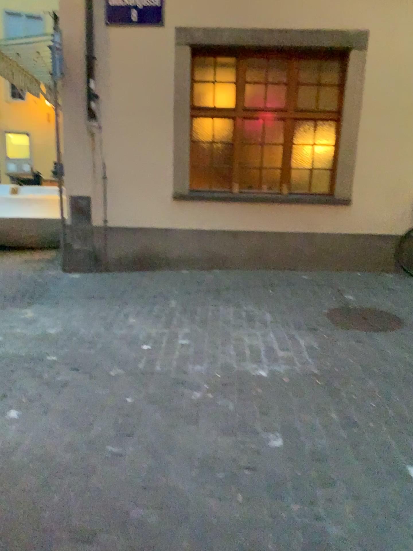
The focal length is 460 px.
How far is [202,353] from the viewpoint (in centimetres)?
364

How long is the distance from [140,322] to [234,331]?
3.09 ft

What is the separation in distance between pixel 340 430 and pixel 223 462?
28.2 inches

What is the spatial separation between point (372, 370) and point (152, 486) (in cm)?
195

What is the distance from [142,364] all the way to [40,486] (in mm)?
1444

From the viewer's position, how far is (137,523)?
1.82 m

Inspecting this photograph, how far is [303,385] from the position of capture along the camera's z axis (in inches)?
120

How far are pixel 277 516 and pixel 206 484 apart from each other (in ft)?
1.13

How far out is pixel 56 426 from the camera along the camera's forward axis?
252 centimetres

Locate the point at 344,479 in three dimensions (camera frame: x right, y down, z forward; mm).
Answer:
(626, 951, 2070)

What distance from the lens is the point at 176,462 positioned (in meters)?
2.18

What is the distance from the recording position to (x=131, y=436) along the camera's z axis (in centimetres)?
240

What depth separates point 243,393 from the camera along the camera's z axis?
2914 millimetres

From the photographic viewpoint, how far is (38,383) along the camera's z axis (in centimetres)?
309

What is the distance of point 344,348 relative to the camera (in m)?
3.76

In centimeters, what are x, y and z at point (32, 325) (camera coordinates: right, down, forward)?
(-164, 53, 434)

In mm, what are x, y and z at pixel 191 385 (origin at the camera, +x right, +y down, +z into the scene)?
(-94, 766, 3029)
